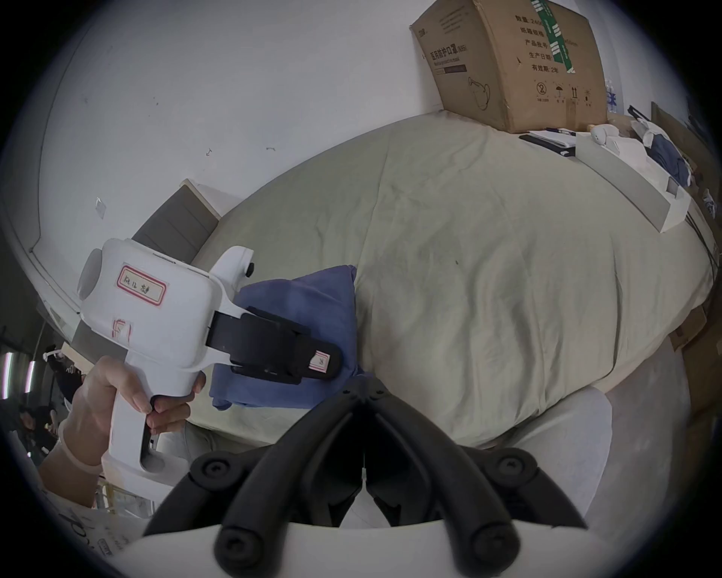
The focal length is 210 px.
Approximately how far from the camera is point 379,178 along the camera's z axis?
0.460 metres

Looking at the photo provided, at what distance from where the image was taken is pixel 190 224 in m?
0.945

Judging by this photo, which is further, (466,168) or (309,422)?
(466,168)

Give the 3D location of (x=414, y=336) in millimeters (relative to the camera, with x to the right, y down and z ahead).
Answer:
(55, 48, 212)

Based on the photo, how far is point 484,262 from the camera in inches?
8.85

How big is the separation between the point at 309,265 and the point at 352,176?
0.322 metres

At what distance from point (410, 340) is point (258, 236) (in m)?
0.531

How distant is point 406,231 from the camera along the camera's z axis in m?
0.309

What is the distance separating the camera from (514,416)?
0.422 feet

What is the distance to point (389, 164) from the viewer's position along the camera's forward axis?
1.618 ft

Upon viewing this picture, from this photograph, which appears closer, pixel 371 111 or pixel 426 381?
pixel 426 381

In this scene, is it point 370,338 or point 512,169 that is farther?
point 512,169

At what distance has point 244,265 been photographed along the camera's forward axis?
15.4cm

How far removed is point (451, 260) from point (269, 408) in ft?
0.970

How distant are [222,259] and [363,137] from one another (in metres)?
0.970

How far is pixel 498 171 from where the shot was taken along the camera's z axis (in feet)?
1.027

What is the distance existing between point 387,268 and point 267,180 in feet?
3.767

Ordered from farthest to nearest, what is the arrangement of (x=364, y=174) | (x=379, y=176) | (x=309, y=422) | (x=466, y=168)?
(x=364, y=174)
(x=379, y=176)
(x=466, y=168)
(x=309, y=422)

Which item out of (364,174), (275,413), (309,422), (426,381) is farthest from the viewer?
(364,174)

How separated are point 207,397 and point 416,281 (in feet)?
1.295

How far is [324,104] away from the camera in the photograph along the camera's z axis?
0.778m

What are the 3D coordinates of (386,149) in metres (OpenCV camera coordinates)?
(0.082, -0.447, 0.587)

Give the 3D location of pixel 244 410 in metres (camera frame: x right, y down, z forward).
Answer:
(-0.163, 0.171, 0.242)
